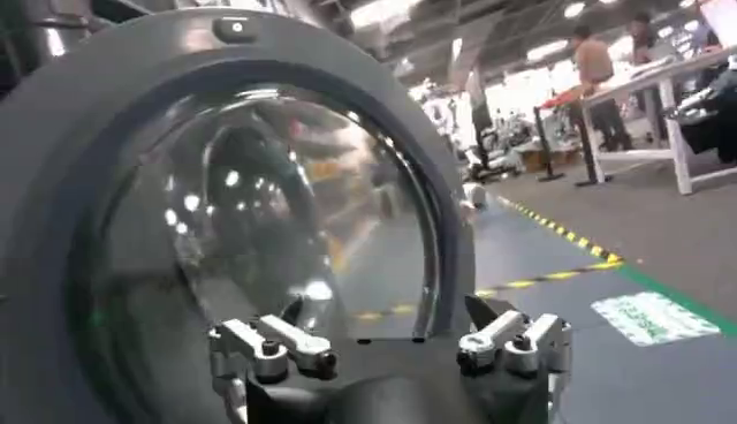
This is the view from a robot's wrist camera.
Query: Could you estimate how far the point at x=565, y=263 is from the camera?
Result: 183.7 cm
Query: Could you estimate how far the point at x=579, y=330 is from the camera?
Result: 117.3 cm
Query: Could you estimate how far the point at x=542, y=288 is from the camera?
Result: 159.9 cm
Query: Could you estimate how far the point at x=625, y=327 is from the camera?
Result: 111.7 cm
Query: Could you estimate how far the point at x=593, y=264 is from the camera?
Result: 170.9 cm
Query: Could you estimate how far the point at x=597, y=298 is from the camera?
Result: 135.8 cm
